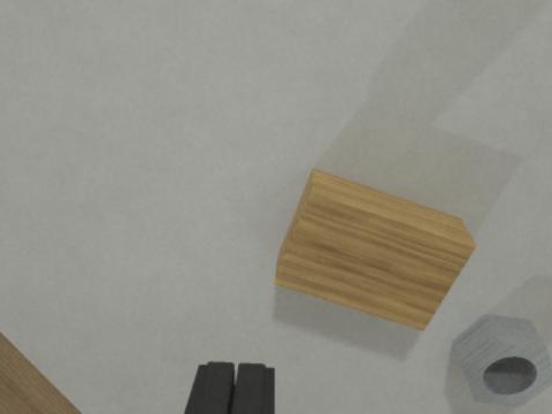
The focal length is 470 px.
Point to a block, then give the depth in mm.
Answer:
(372, 251), 128 mm

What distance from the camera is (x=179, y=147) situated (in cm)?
13.7

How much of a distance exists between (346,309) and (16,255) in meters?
0.11

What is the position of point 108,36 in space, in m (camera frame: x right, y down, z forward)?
(-0.043, -0.044, 0.124)

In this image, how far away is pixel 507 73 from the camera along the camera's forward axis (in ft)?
0.40

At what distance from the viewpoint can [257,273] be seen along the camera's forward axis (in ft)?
0.51

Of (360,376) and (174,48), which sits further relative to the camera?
(360,376)

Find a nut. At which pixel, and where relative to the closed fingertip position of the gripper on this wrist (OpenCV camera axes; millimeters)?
(510, 373), offset (88, 14, 46)

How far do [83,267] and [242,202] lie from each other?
0.06 meters

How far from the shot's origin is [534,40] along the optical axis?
11.7 cm

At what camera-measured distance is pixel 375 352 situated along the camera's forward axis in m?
0.17

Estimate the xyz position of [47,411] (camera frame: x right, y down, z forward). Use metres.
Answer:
(-0.674, 0.604, 1.418)

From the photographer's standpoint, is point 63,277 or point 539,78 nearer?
point 539,78

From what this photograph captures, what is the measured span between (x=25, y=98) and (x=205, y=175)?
5.3 cm

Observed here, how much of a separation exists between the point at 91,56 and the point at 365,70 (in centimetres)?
7.2

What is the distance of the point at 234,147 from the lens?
13.5 centimetres

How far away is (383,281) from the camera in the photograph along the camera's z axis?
0.13m

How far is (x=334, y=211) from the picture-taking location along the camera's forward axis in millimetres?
123
